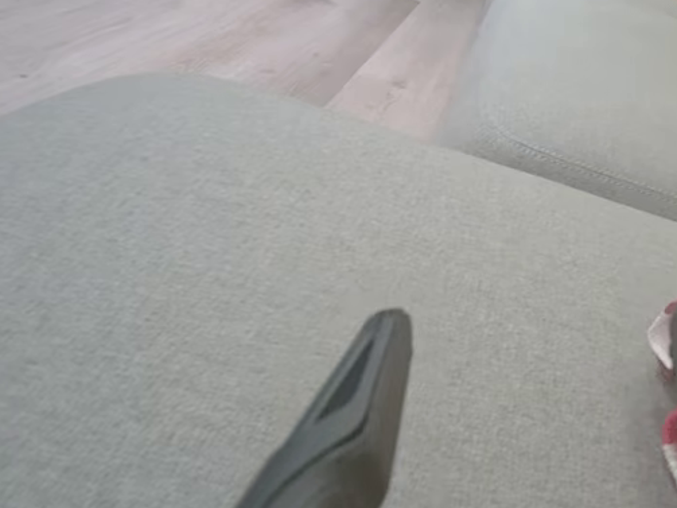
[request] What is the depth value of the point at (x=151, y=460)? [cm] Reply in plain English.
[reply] 23.1 centimetres.
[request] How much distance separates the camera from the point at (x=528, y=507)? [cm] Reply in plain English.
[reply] 22.5 centimetres from the camera.
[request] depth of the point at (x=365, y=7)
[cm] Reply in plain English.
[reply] 208.2 centimetres.
